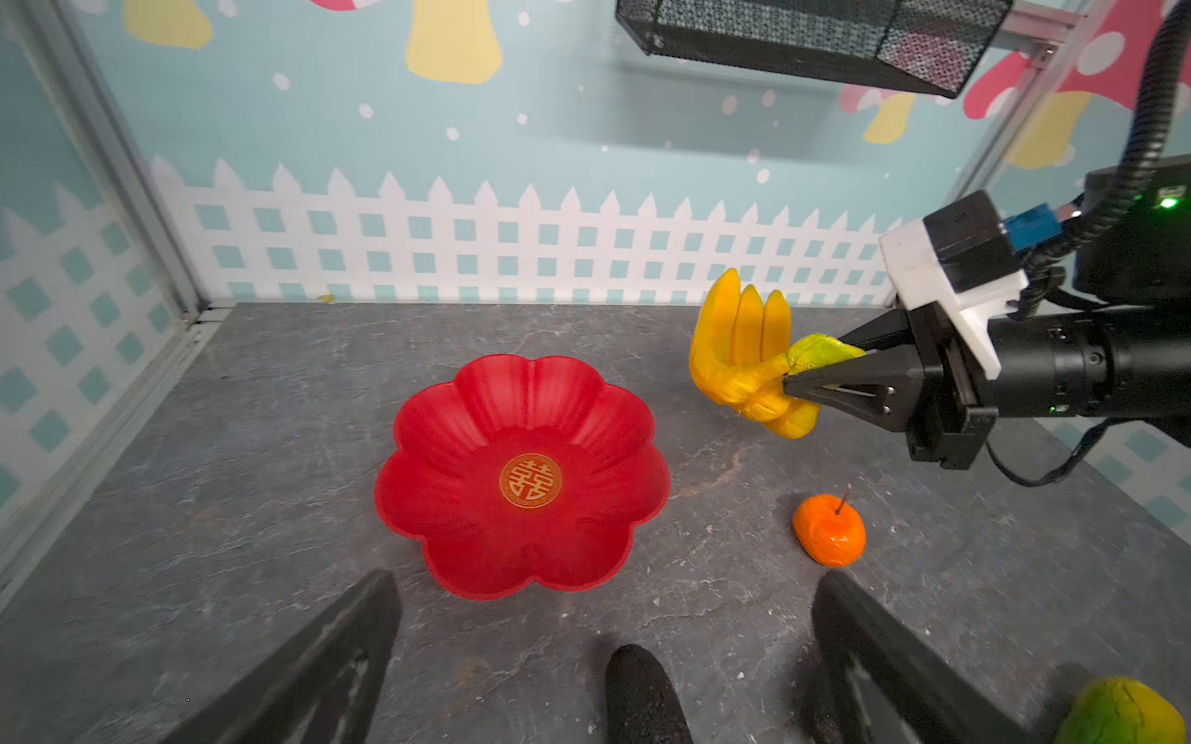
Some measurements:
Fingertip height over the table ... 10.1in.
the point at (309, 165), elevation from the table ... 6.1in.
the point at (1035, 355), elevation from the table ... 9.7in.
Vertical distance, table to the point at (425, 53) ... 11.1in.
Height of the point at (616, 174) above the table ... 6.9in.
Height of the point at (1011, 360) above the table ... 9.5in.
